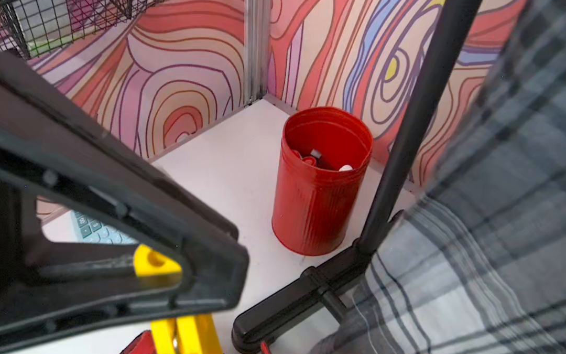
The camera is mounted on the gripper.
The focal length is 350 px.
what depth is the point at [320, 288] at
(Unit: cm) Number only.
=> 43.8
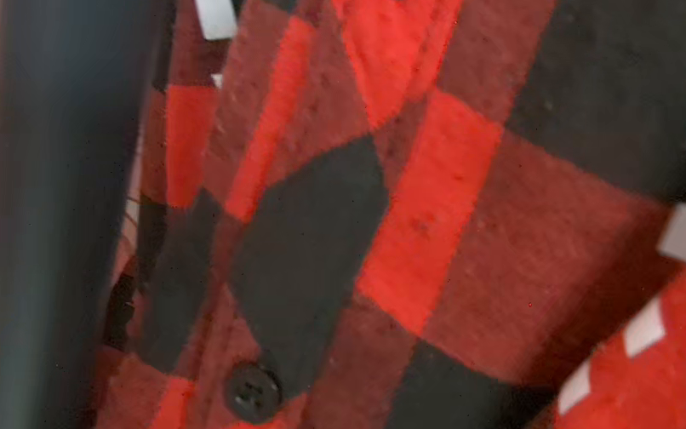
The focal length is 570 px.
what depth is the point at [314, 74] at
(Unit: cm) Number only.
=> 10.9
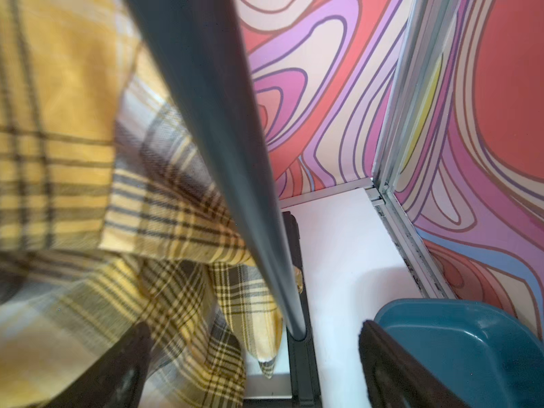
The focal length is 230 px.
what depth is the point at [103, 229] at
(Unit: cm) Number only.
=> 11.3
